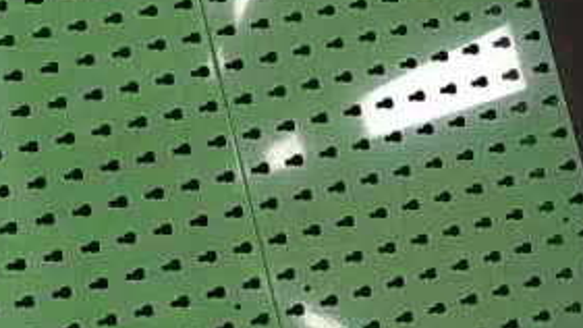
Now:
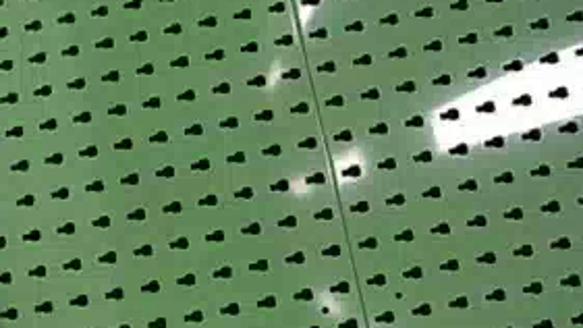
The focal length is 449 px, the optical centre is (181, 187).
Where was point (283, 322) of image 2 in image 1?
[197, 321]
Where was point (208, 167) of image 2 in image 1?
[118, 168]
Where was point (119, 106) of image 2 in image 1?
[23, 107]
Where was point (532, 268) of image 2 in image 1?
[427, 256]
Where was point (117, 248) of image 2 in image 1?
[25, 254]
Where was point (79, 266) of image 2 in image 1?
out of view
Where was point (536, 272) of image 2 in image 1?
[431, 260]
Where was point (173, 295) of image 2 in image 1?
[86, 300]
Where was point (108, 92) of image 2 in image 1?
[13, 92]
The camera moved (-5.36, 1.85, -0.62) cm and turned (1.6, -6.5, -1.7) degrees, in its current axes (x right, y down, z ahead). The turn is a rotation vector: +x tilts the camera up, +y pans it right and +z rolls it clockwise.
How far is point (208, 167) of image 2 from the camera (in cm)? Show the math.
Match in image 1: (118, 168)
Lens distortion: small
Without the rotation = (118, 168) rotated by (-1.6, 6.5, 1.7) degrees = (170, 180)
Shift in x = 170 - 208 = -38 px
Pixels from centre = 170 - 181 = -11 px
Depth = (focal length · move right - pixels from centre · move ahead) / shift = (449 · (-5.36) - (-11) · (-0.62)) / (-38) = (-2406.64 - 6.82) / (-38) = -2413.46 / (-38) = 63.5 cm
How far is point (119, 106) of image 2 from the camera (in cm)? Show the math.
Match in image 1: (23, 107)
Lens distortion: small
Without the rotation = (23, 107) rotated by (-1.6, 6.5, 1.7) degrees = (81, 118)
Shift in x = 81 - 119 = -38 px
Pixels from centre = 81 - 181 = -100 px
Depth = (focal length · move right - pixels from centre · move ahead) / shift = (449 · (-5.36) - (-100) · (-0.62)) / (-38) = (-2406.64 - 62) / (-38) = -2468.64 / (-38) = 65.0 cm
